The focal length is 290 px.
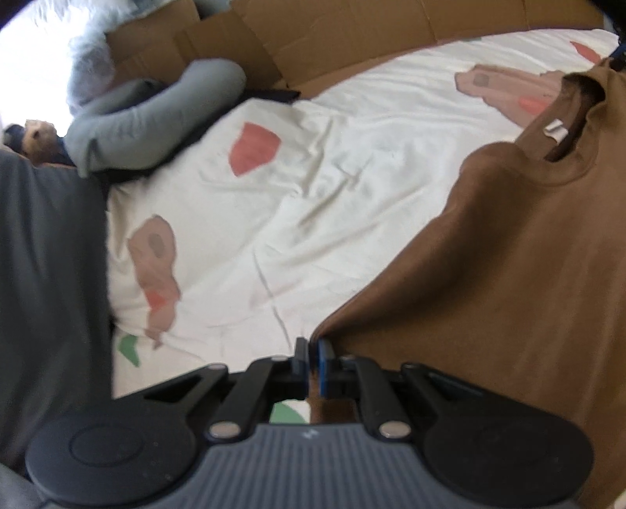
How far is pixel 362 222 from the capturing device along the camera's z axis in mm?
236

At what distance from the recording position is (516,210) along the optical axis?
14.5cm

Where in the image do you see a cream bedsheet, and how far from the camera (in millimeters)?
(313, 187), 270 millimeters

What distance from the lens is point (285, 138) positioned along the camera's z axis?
0.299 m

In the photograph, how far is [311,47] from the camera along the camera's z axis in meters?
0.403

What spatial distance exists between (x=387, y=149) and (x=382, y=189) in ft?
0.163

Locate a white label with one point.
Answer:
[554, 131]

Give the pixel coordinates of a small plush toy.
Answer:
[36,137]

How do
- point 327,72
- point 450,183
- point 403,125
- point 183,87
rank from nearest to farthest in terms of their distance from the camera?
1. point 450,183
2. point 403,125
3. point 183,87
4. point 327,72

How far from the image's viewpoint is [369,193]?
0.804 ft

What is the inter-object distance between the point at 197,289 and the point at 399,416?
27.0 centimetres

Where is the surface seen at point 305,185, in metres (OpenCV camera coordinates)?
(-0.010, -0.088, 0.275)

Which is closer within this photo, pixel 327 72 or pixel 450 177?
pixel 450 177

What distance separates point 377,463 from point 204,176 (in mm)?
322

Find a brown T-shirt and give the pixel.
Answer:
[508, 274]

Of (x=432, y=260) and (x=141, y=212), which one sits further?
(x=141, y=212)

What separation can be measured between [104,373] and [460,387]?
1.336 feet

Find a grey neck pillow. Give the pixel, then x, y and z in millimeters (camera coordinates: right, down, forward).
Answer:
(157,117), at (-202, -201, 289)

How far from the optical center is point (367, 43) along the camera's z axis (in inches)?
15.07

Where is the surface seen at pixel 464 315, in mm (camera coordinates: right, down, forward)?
(86, 23, 150)

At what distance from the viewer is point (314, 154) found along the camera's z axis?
0.292 metres

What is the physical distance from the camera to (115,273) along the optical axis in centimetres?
32.0
